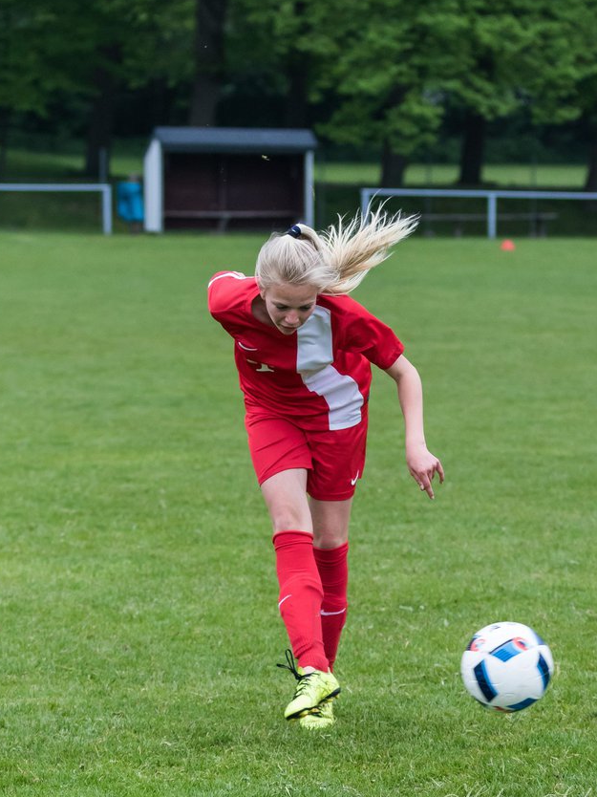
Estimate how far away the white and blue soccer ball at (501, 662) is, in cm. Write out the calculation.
Edges: (460, 667), (554, 667)
Actual size ≈ 30.5 cm
Size in the image = 554 - 460 = 94 px
Focal length ≈ 1550 px
Depth = focal length × actual size / size in the image = 1550 × 30.5 / 94 = 502.9 cm
